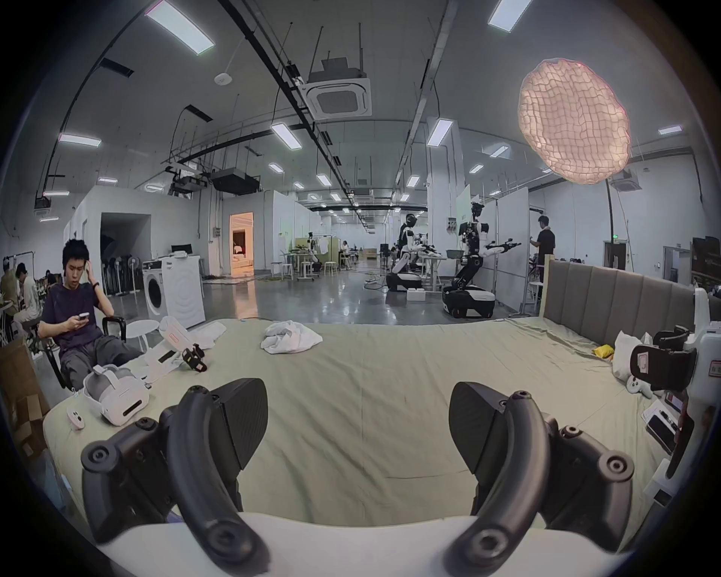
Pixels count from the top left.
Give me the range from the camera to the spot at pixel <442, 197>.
213 in
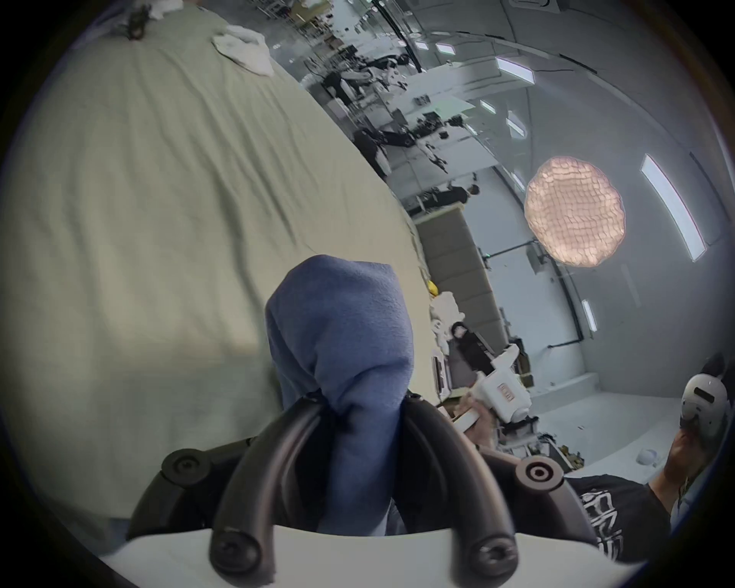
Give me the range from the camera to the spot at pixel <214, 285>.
8 in
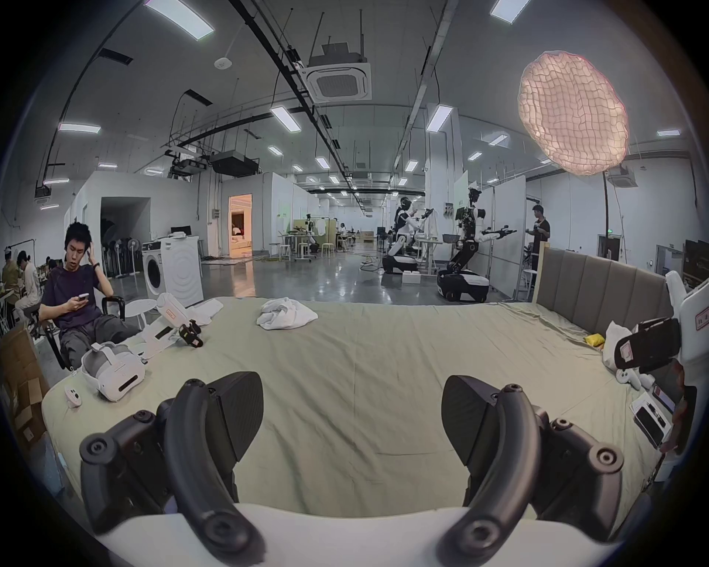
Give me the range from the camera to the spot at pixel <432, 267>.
164 in
